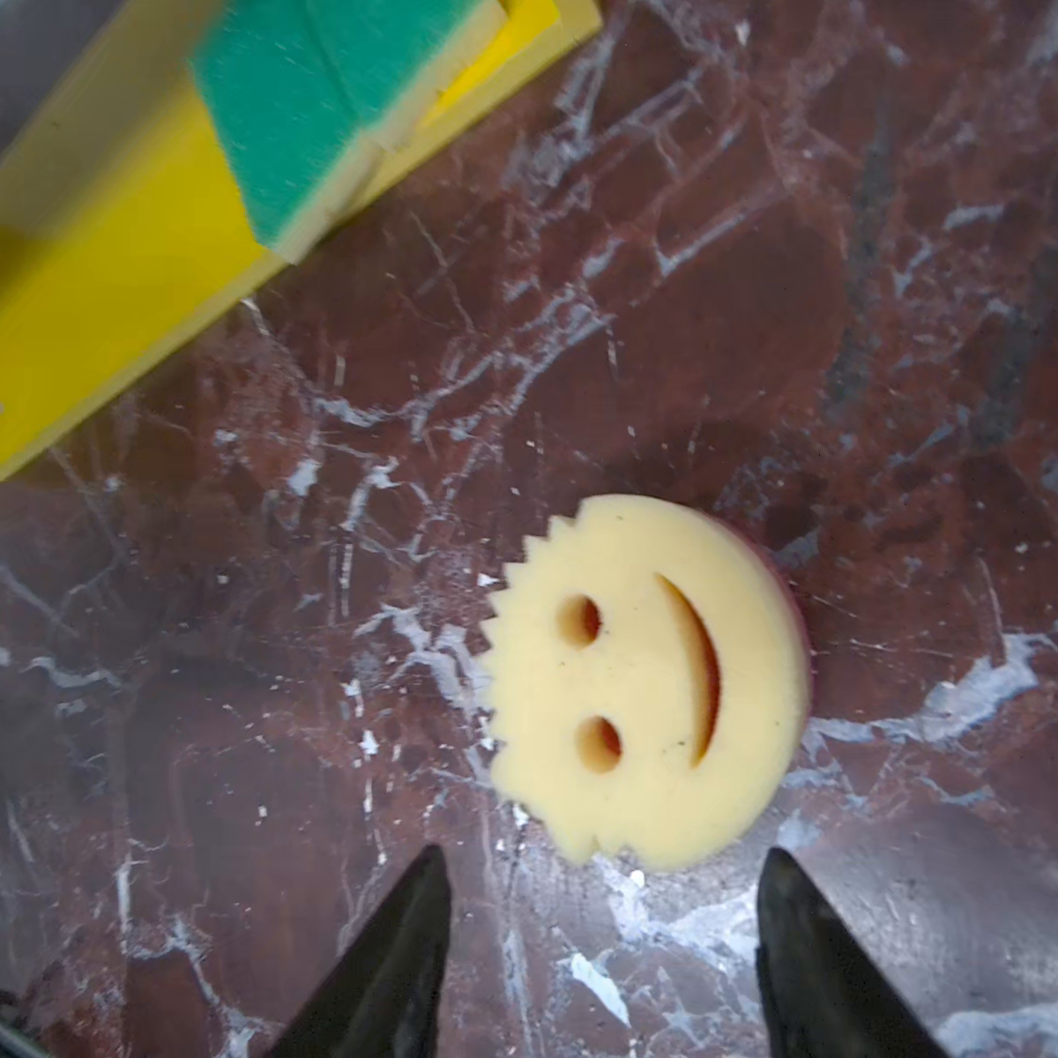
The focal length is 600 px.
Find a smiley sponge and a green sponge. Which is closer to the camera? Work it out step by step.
Smiley sponge: pixel (649, 659), depth ≈ 17.0 cm
Green sponge: pixel (302, 152), depth ≈ 25.2 cm
Compare the depths: 17.0 < 25.2
Answer: smiley sponge
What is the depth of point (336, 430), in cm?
28.4
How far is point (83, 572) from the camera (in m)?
0.382
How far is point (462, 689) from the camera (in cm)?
24.7
